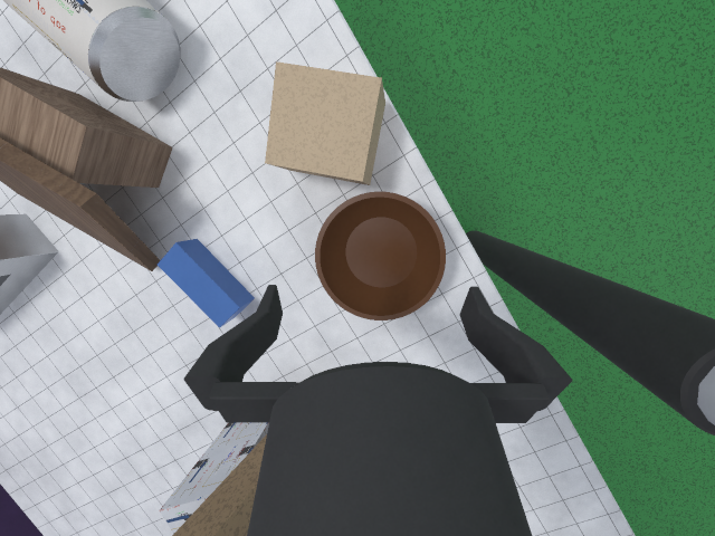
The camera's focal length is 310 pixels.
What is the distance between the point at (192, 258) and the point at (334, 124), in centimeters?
17.5
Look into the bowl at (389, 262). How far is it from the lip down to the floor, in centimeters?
2.9
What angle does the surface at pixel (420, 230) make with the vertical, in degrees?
34
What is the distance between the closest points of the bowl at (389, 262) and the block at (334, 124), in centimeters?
0.7
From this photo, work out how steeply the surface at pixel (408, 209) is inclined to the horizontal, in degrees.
62
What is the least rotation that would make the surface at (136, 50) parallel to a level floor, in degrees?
90
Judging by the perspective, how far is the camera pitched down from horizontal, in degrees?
76
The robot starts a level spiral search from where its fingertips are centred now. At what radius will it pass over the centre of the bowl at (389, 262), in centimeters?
0.5
